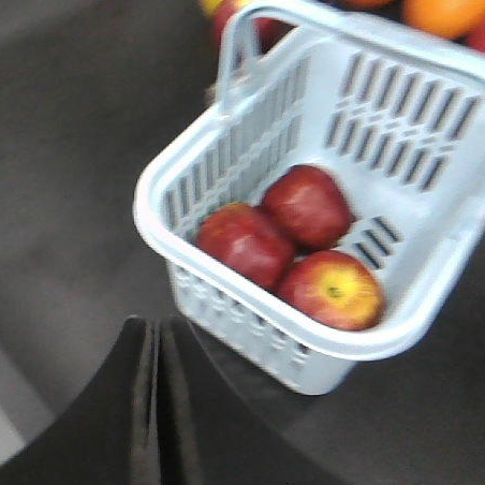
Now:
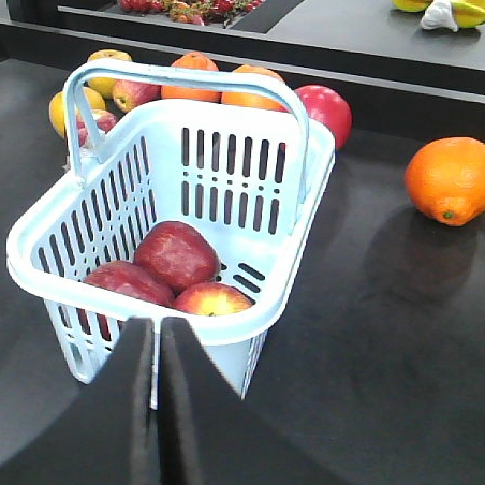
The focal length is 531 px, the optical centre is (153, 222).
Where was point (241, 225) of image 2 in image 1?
[391, 174]
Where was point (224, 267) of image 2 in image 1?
[356, 219]
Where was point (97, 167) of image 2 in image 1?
[244, 100]
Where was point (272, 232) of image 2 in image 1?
[427, 189]
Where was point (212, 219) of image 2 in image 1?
[357, 160]
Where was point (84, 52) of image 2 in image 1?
out of view
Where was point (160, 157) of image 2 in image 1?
[316, 82]
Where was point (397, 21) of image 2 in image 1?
out of view
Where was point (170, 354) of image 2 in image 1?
on the gripper
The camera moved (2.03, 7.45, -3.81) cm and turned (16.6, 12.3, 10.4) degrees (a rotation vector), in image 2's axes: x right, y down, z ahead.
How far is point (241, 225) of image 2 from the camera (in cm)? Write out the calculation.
In image 1: (391, 174)
Lens distortion: small
Corrected for the turn = (391, 174) rotated by (-16.6, -12.3, -10.4) degrees = (267, 297)
Parallax in y = 297 − 225 = 72 px
Pixels from centre = 297 − 222 = 75 px
Depth = (focal length × move down − pixels from centre × move ahead) / parallax = (531 × 7.45 − 75 × (-3.81)) / 72 = (3955.95 − (-285.75)) / 72 = 4241.7 / 72 = 58.9 cm
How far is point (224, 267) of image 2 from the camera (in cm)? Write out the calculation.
In image 1: (356, 219)
Lens distortion: small
Corrected for the turn = (356, 219) rotated by (-16.6, -12.3, -10.4) degrees = (248, 346)
Parallax in y = 346 − 267 = 79 px
Pixels from centre = 346 − 222 = 124 px
Depth = (focal length × move down − pixels from centre × move ahead) / parallax = (531 × 7.45 − 124 × (-3.81)) / 79 = (3955.95 − (-472.44)) / 79 = 4428.39 / 79 = 56.1 cm
